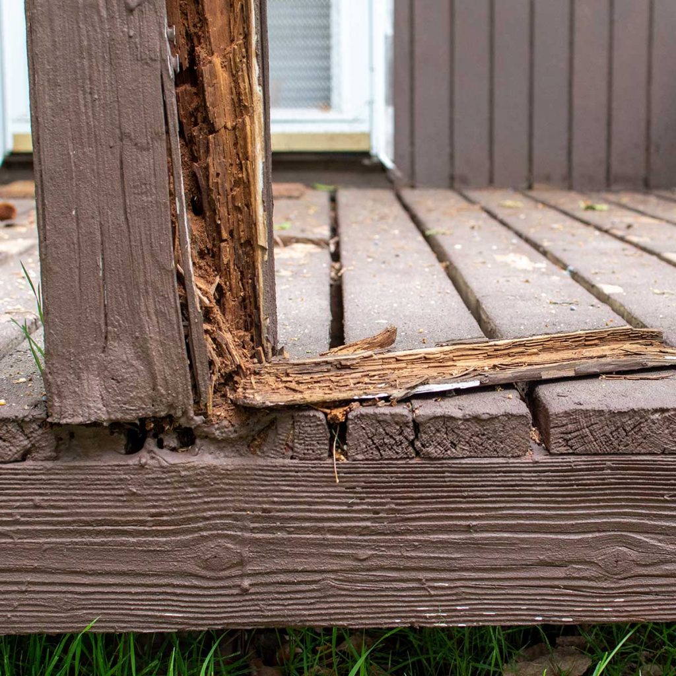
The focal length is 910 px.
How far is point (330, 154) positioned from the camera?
5059mm

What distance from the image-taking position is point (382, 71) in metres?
4.94

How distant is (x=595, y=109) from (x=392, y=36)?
1177 millimetres

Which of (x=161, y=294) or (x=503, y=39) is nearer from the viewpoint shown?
(x=161, y=294)

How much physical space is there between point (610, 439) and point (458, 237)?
5.94 feet

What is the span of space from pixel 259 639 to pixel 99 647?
20.5 inches

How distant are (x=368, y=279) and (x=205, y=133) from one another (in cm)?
108

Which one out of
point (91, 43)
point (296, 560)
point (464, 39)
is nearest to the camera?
point (91, 43)

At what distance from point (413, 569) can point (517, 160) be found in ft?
12.6

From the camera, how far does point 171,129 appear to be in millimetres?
1288

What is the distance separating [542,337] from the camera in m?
1.62

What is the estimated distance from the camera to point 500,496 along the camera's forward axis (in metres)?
1.46

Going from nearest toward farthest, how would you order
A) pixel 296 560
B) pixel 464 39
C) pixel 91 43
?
pixel 91 43, pixel 296 560, pixel 464 39

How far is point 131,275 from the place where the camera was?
132 centimetres

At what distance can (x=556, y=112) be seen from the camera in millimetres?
4926

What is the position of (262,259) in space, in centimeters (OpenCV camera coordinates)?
(-12, -13, 148)

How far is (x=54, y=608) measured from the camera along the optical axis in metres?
1.49

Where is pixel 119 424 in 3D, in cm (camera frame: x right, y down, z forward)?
(-34, 14, 143)

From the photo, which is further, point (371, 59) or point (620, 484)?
point (371, 59)

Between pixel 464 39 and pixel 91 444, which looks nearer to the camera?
pixel 91 444

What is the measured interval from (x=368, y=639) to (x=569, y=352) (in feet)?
2.74

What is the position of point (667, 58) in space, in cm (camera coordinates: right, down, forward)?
(177, -150, 486)

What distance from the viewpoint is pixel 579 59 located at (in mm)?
4859
